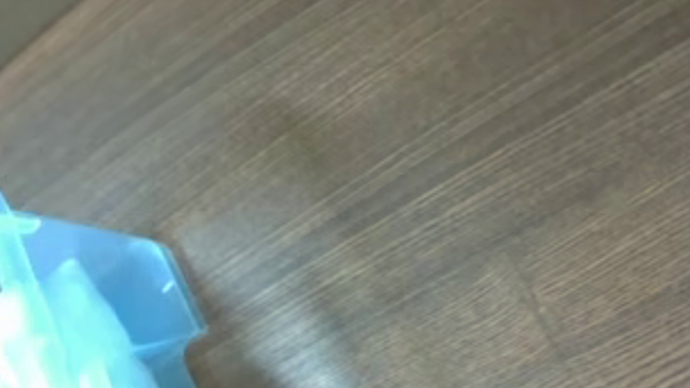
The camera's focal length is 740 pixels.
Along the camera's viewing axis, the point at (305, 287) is 40.1 cm out.
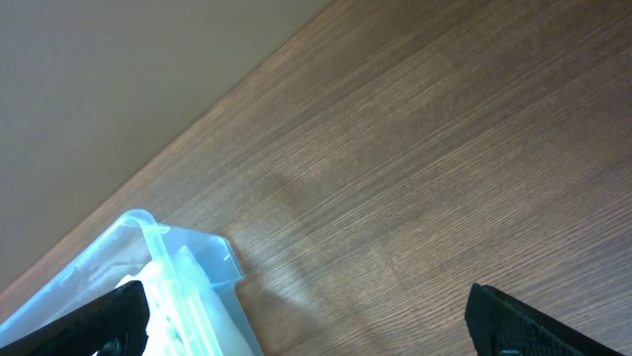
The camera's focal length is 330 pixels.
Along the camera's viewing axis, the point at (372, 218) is 36.2 cm out.
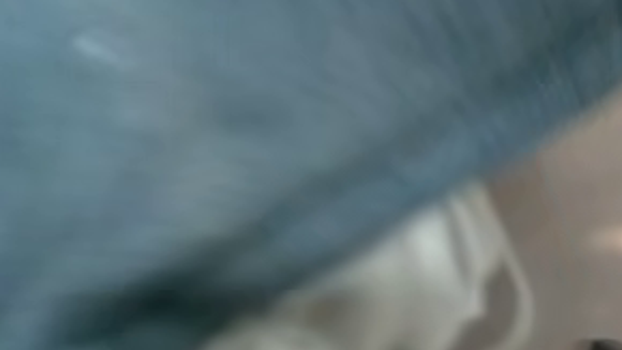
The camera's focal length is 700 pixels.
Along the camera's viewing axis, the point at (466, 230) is 26.5 cm out.
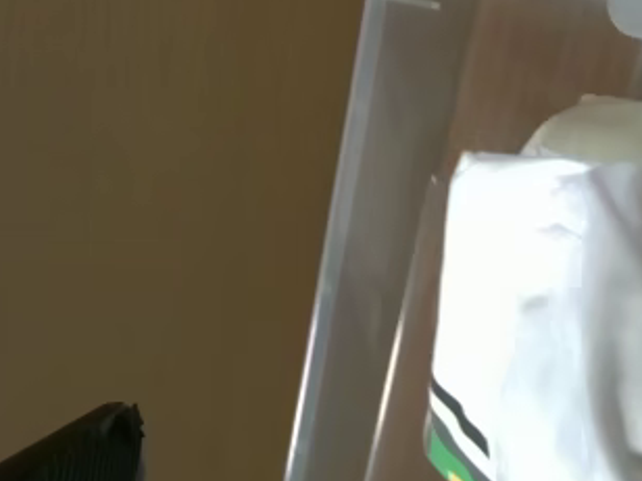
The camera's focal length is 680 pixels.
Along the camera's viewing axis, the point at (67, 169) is 39.8 cm out.
